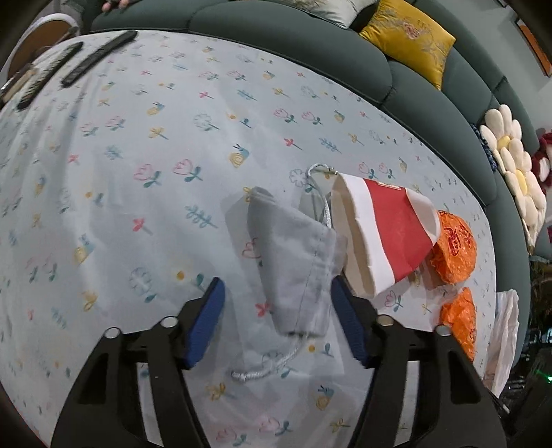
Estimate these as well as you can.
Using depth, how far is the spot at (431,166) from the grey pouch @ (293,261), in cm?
27.9 centimetres.
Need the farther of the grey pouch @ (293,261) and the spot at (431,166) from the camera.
The spot at (431,166).
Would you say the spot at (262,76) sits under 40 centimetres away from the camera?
Yes.
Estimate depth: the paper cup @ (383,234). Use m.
0.133 metres.
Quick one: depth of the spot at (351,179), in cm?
13.9 centimetres.
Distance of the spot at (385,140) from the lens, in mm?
232 millimetres.
